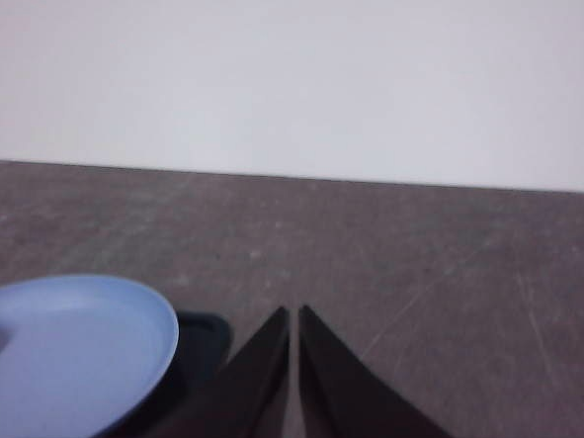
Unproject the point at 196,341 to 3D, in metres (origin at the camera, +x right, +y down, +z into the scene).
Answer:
(-0.077, 0.099, 0.363)

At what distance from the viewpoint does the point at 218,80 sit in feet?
2.299

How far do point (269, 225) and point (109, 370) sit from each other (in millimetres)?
287

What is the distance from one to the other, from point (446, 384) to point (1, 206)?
59.0cm

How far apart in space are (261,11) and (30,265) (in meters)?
0.459

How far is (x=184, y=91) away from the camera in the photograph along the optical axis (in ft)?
2.341

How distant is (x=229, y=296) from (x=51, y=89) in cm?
53.4

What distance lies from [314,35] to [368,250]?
344 millimetres

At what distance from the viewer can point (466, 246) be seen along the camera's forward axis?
0.539 m

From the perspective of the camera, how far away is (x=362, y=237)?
55.3 cm

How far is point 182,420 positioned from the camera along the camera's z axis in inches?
2.77

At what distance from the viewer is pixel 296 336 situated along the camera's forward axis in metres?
0.106

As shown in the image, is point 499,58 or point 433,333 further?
point 499,58

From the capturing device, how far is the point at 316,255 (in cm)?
50.7

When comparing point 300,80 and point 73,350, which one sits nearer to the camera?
point 73,350

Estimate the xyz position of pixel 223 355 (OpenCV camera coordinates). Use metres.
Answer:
(-0.053, 0.106, 0.351)

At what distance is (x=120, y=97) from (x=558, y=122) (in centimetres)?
68.8

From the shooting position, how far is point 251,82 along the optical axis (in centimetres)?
69.8

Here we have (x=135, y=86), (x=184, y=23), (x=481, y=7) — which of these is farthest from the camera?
(x=135, y=86)

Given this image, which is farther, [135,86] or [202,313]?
[135,86]

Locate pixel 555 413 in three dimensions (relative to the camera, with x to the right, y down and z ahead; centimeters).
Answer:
(18.2, 13.4, 31.1)

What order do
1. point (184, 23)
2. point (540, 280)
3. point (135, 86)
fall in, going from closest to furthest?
point (540, 280) → point (184, 23) → point (135, 86)

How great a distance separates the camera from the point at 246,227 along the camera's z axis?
1.860ft
